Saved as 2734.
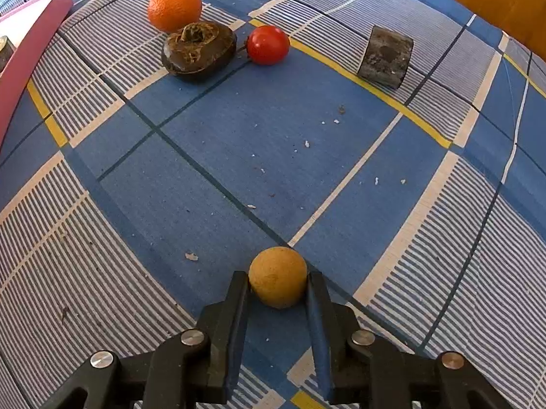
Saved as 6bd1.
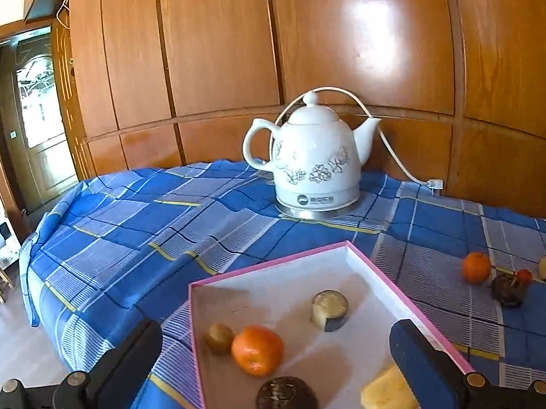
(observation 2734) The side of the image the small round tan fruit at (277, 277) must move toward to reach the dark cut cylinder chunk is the right.
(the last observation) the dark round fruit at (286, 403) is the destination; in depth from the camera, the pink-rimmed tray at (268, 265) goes closer
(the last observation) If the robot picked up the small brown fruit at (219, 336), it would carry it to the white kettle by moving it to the right in the frame.
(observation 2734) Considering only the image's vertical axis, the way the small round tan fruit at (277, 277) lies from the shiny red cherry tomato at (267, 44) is down.
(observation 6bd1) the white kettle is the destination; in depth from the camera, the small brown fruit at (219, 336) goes farther
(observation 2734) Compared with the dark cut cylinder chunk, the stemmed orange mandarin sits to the left in the photo.
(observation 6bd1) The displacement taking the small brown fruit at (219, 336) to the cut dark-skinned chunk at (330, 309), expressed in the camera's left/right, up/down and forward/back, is 3.9 inches right, 0.8 inches up and 0.5 inches forward.
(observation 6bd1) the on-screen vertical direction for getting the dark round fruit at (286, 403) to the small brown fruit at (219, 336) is up
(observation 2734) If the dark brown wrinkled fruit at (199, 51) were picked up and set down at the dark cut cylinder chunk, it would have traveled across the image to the right.
